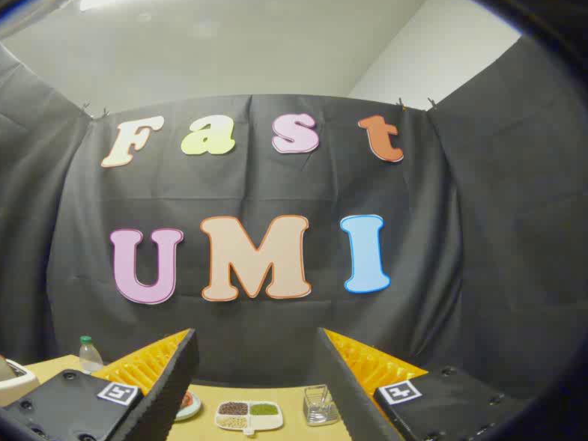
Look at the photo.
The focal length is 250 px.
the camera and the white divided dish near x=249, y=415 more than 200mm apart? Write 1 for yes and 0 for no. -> 1
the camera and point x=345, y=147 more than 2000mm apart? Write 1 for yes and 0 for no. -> 0
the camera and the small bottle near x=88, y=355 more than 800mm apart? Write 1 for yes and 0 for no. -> 0
